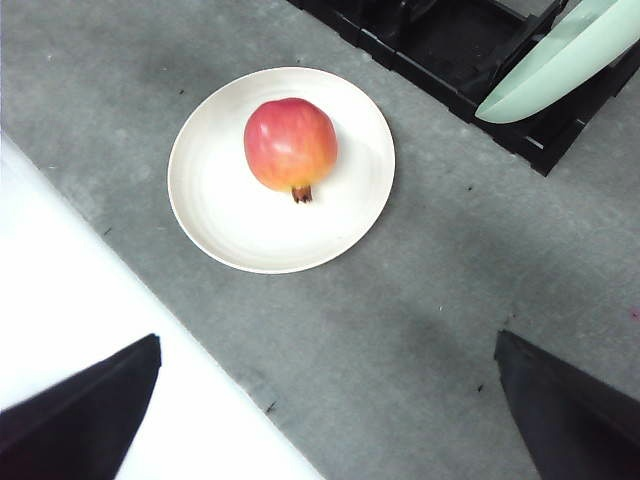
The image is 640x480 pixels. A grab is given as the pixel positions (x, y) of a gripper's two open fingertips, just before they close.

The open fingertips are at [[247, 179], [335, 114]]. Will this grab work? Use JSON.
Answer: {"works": true}

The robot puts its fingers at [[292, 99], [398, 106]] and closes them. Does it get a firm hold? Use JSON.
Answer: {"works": false, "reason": "slips"}

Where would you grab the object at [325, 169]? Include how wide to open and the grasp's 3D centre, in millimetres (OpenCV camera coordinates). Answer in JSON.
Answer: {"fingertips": [[238, 163], [343, 130]], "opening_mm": 90, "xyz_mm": [-31, -75, 368]}

